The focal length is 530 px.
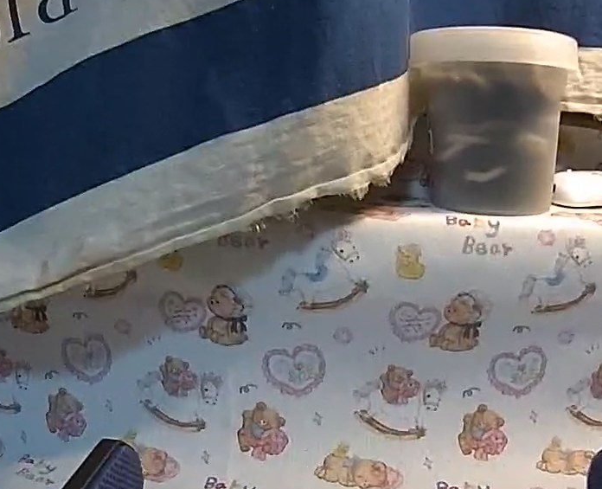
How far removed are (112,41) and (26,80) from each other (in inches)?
2.05

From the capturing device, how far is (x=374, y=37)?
0.249m

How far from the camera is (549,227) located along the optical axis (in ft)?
0.899

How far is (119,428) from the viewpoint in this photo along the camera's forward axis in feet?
1.013

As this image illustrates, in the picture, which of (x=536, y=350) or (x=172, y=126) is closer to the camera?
(x=172, y=126)

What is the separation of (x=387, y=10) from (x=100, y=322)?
0.789ft

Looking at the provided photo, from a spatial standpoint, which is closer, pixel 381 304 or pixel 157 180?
pixel 157 180

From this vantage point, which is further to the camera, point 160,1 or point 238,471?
point 238,471

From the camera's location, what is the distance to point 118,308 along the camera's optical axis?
304 mm

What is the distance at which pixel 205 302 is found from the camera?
0.297 meters

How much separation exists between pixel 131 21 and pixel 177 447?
9.54 inches

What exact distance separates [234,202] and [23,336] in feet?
0.591

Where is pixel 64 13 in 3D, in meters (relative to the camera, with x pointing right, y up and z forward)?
(-0.127, 0.123, 0.243)

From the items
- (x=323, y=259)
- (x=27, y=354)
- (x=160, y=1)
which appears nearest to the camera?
(x=160, y=1)

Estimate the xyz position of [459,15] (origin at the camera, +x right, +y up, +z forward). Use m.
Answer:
(0.105, 0.161, 0.331)

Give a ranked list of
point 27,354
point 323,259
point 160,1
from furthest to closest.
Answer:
point 27,354 > point 323,259 > point 160,1

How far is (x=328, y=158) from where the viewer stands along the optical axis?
255 mm

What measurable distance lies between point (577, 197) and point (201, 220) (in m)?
0.232

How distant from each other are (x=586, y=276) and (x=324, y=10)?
20.2 centimetres

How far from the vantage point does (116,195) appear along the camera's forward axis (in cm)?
24.9

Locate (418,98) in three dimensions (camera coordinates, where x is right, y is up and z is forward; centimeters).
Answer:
(6.8, 8.8, 30.2)

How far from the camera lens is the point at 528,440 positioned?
28.6 cm

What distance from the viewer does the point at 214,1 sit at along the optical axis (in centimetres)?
24.0
